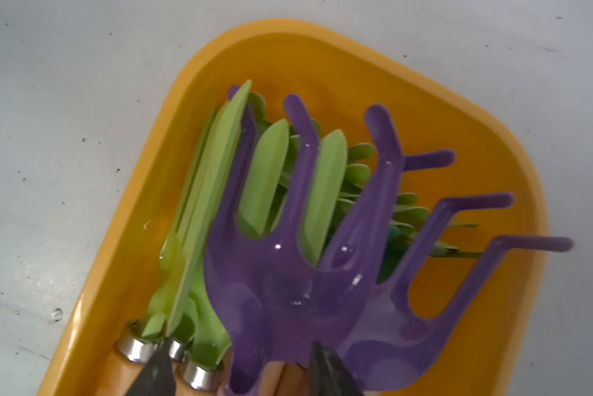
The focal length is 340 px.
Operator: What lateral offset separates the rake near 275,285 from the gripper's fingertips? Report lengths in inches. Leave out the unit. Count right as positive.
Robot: 0.4
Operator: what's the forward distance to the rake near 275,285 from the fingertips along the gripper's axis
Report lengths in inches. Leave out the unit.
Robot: 1.4
